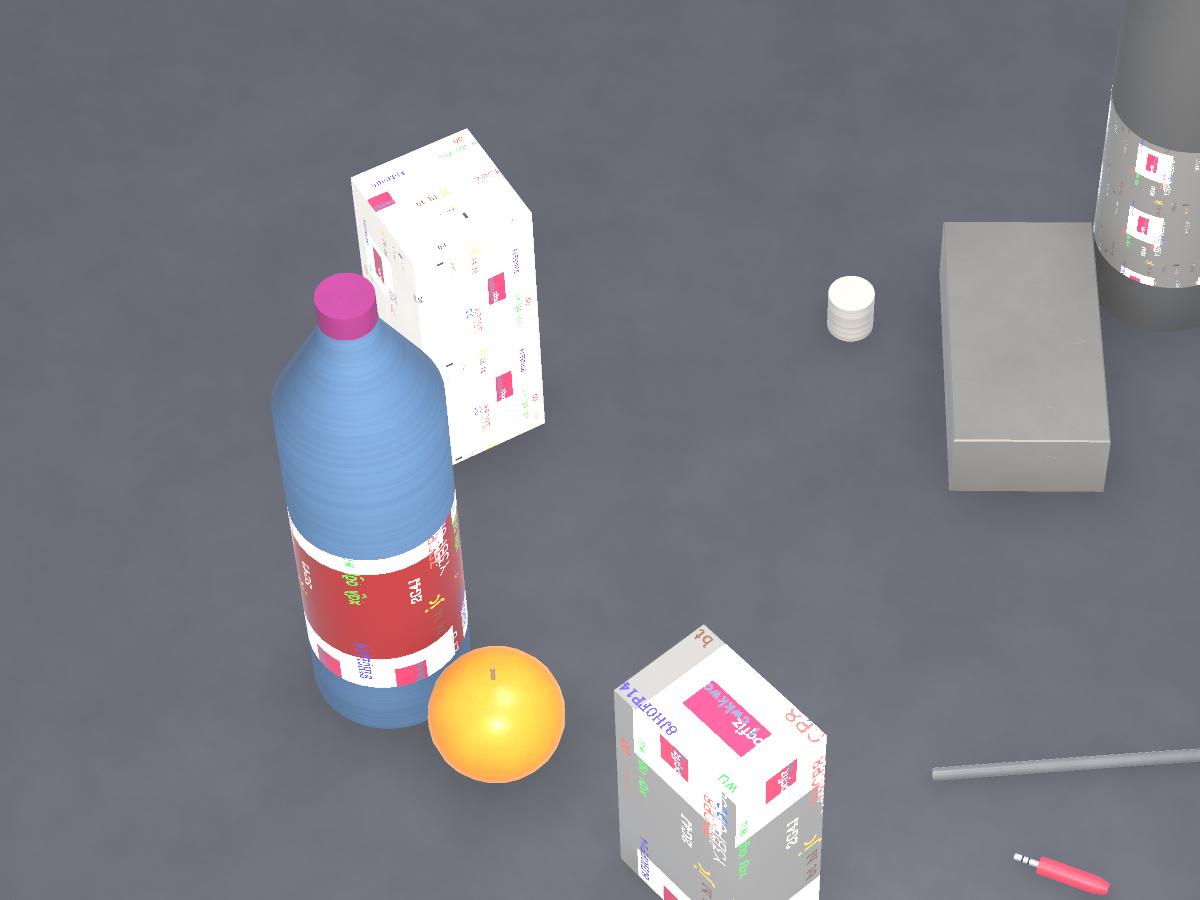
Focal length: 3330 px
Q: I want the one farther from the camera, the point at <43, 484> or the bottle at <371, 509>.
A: the point at <43, 484>
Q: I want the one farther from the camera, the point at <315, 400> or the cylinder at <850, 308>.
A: the cylinder at <850, 308>
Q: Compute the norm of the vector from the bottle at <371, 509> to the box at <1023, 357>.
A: approx. 0.4 metres
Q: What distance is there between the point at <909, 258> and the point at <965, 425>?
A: approx. 0.2 metres
